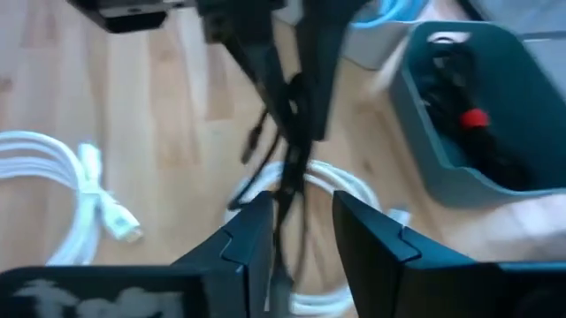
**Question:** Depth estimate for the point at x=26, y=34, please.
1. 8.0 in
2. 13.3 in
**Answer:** 2. 13.3 in

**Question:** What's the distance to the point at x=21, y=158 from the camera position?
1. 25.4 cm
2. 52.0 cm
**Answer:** 1. 25.4 cm

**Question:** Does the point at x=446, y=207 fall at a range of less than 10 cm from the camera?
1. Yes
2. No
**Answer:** 2. No

